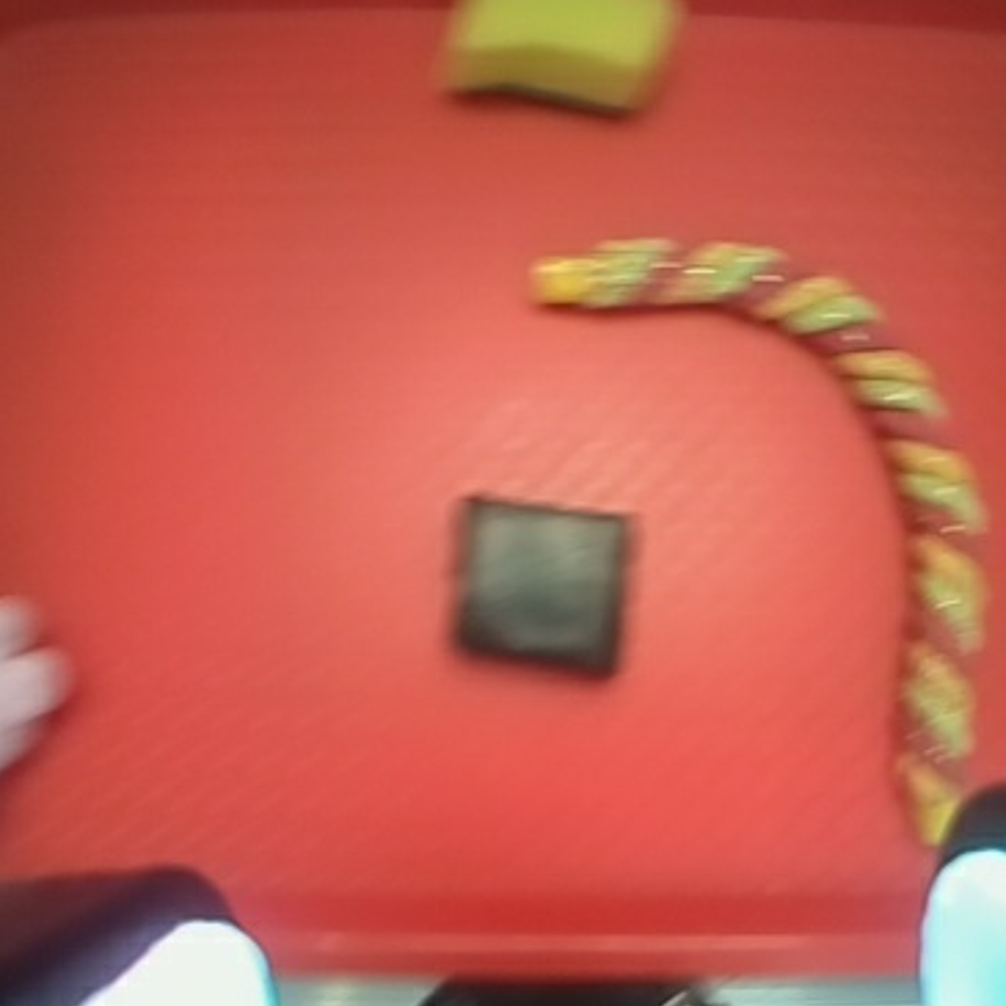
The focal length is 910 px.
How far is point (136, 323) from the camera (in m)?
0.26
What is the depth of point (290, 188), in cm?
26.2
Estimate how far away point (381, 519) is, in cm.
25.5
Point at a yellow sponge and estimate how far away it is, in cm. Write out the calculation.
Pixel: (549, 23)
Edge pixels: (462, 5), (672, 33)
Size in pixels = sqrt((672 - 462)^2 + (33 - 5)^2) = 212 px
Physical size: about 6.1 cm
Depth = focal length * physical size / size in pixels = 910 * 6.1 / 212 = 26.2 cm
